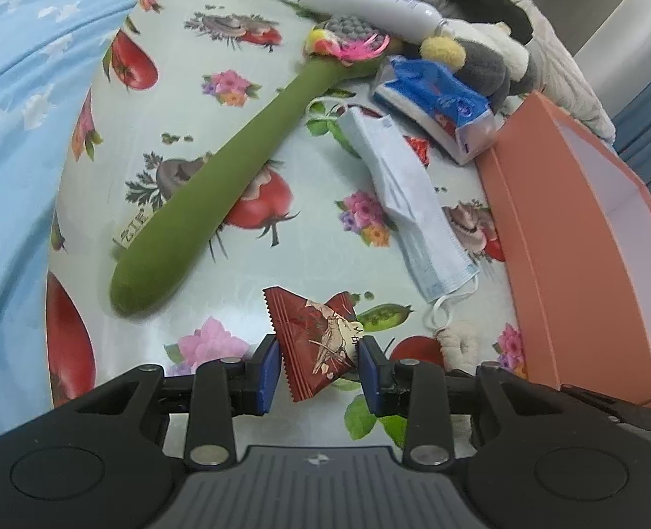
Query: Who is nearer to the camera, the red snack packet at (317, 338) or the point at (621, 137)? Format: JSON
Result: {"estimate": "red snack packet at (317, 338)"}
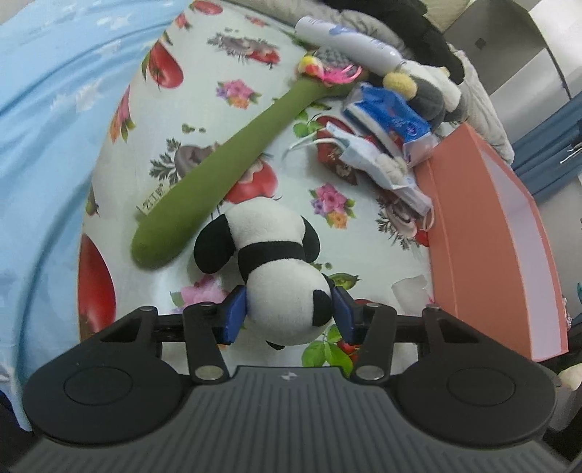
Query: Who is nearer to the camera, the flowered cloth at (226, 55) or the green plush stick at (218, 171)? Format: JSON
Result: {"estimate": "green plush stick"}
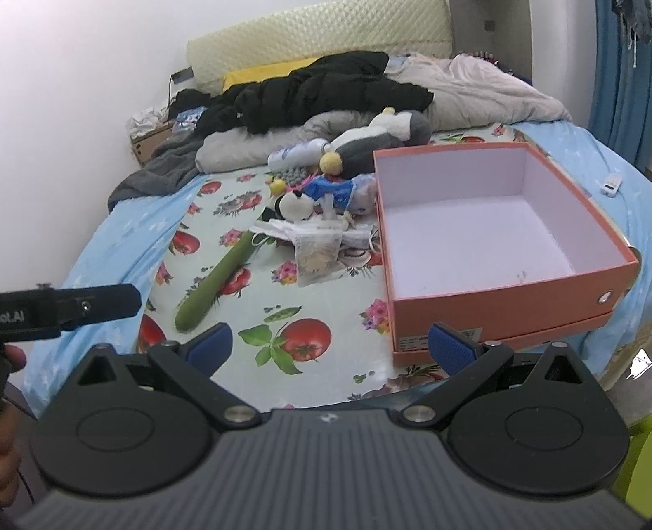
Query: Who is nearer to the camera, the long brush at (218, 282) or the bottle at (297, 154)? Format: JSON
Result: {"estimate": "long brush"}
